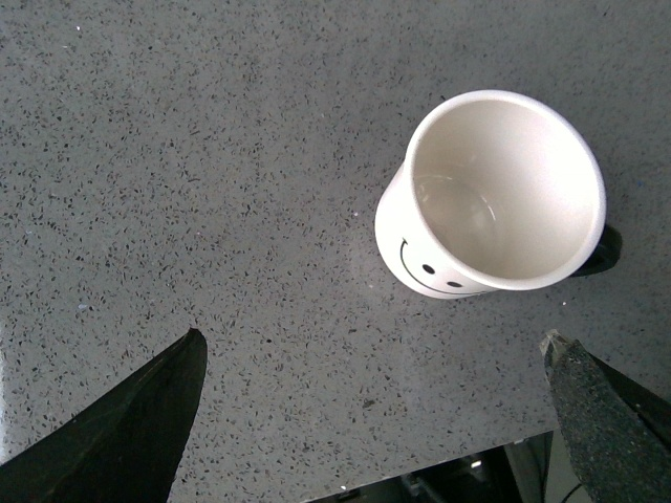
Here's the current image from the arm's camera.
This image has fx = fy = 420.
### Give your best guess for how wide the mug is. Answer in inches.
4.4 in

